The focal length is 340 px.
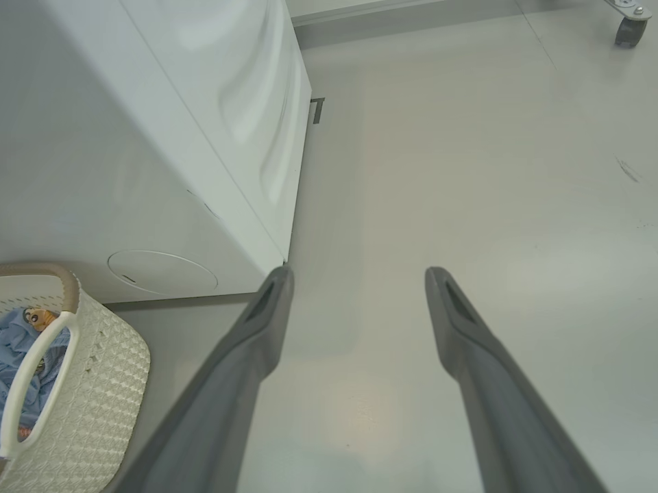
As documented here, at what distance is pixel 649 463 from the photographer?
25.9cm

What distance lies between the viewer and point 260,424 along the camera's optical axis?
368mm

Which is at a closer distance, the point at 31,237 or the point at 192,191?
the point at 192,191

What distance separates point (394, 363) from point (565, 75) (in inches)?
25.00

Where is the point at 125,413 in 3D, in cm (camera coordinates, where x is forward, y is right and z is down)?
(37.0, -23.2, 19.0)

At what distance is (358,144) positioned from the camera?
0.642 metres

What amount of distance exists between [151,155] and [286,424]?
29.8cm

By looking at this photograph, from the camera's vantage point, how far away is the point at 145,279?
0.408 m

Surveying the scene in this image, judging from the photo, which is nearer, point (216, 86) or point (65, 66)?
point (65, 66)

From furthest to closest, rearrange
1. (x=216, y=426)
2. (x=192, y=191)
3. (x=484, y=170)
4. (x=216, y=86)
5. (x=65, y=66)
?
(x=484, y=170) → (x=216, y=86) → (x=192, y=191) → (x=65, y=66) → (x=216, y=426)

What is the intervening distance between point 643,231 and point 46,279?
70.4 cm

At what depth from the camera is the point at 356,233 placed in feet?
1.662

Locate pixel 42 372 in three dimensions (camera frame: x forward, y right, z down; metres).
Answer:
(0.424, -0.372, 0.163)

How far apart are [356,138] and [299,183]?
145mm

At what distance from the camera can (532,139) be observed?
537 mm

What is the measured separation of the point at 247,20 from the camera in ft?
1.362

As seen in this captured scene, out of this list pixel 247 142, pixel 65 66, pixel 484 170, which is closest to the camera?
pixel 65 66

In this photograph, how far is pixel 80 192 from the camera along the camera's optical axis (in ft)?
0.935

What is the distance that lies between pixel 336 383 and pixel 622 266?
36.6 centimetres

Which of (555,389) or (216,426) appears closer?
(216,426)

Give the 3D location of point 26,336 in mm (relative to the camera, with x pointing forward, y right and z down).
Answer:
(434, -399, 118)

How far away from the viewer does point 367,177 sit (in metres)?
0.578

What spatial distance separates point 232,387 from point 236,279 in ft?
1.151
